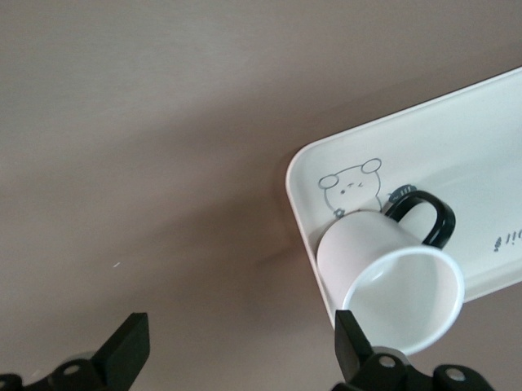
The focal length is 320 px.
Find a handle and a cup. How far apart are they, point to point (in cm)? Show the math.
Handle: pixel (437, 238), depth ≈ 23.4 cm
Cup: pixel (401, 285), depth ≈ 30.4 cm
Difference in the image plane ≈ 5.5 cm
Depth difference = 30.4 - 23.4 = 7.0 cm
Distance = √(difference in the image plane² + depth difference²) = √(5.5² + 7.0²) = 8.9 cm
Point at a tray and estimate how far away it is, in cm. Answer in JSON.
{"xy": [452, 147], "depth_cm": 29.0}
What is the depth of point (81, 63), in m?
0.23
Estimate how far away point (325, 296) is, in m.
0.32
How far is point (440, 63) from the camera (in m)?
0.27
